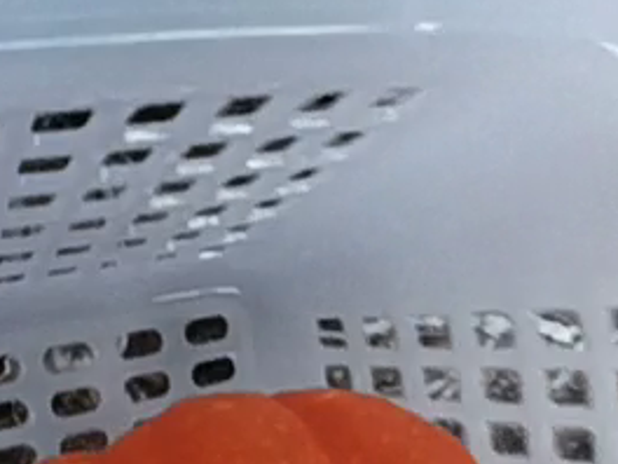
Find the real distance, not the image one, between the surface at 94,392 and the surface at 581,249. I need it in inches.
4.1
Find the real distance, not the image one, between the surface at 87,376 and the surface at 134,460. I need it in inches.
3.3
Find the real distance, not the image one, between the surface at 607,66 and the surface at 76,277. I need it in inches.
4.0
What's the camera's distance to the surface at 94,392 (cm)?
16.6
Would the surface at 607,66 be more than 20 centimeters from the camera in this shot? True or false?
False.
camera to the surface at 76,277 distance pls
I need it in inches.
5.8
